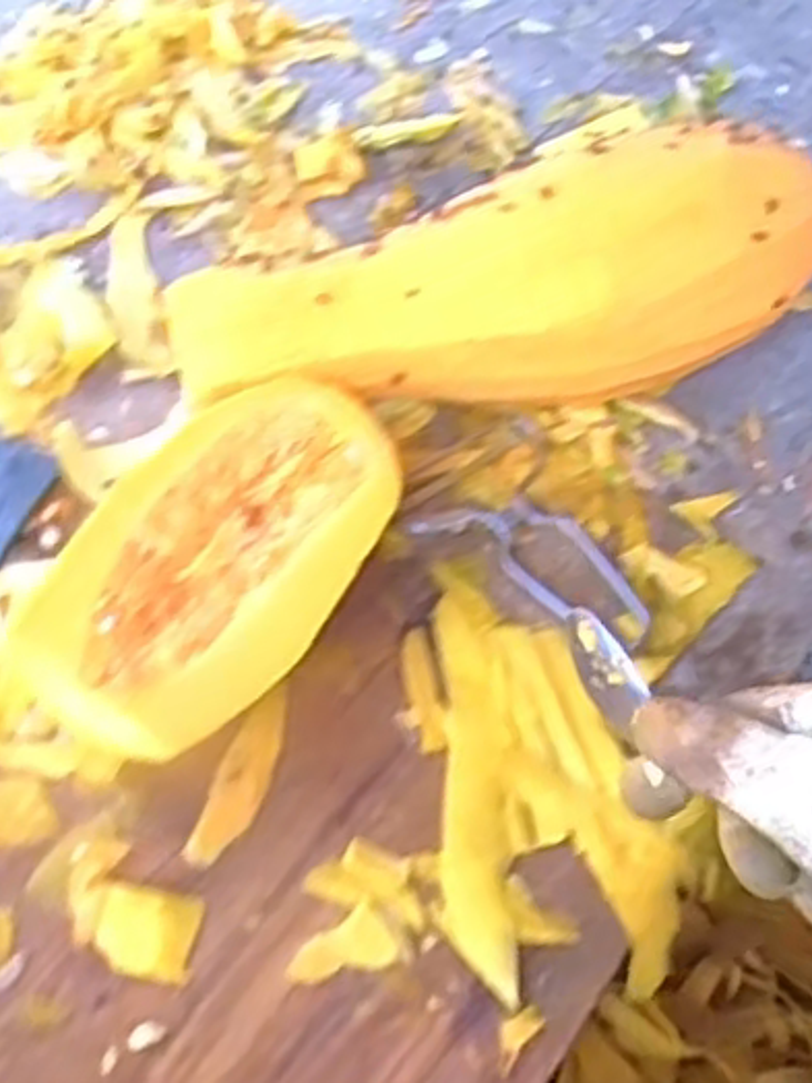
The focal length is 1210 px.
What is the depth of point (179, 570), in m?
0.519
